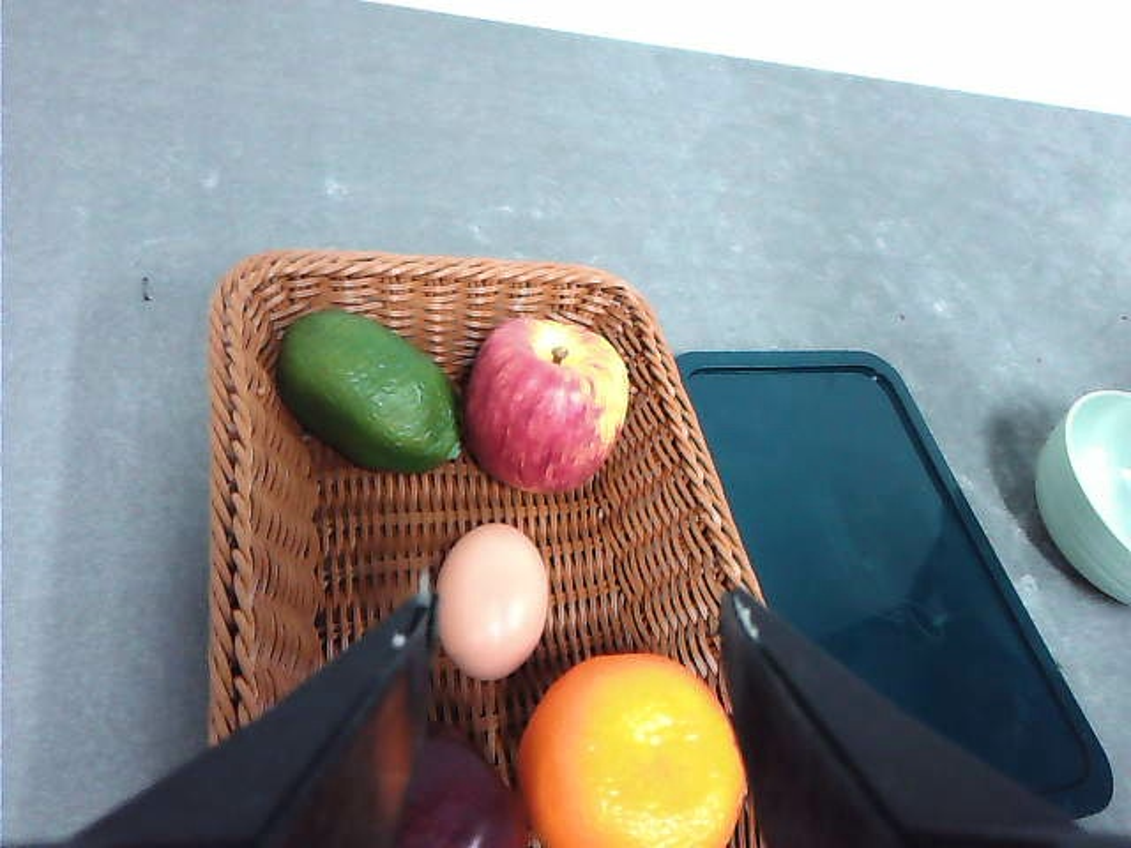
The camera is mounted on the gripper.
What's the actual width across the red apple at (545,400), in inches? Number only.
2.7
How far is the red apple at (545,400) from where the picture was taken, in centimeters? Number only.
32.4
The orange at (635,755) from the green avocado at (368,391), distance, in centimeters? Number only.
17.0
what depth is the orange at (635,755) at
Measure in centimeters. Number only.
26.0
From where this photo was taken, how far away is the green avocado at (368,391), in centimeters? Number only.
32.2
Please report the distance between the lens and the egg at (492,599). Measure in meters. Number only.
0.299
